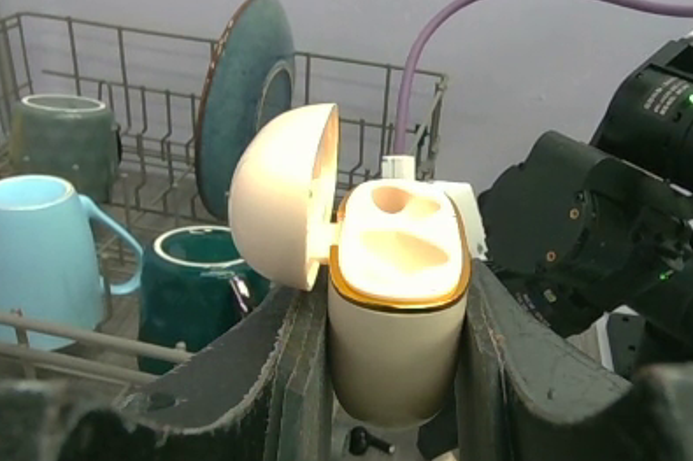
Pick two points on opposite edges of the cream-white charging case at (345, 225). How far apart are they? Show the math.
True size ~ 5.6 cm
Endpoints: (273, 118), (450, 382)
Apparent size = sqrt((450 - 273)**2 + (382 - 118)**2) = 318 px
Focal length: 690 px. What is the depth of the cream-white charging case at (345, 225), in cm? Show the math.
Distance = focal length * true size / apparent size = 690 * 5.6 / 318 = 12.2 cm
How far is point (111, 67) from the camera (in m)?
0.800
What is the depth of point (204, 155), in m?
0.545
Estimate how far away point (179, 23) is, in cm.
77.2
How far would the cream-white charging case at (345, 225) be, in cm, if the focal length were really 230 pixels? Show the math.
Distance = focal length * true size / apparent size = 230 * 5.6 / 318 = 4.1 cm
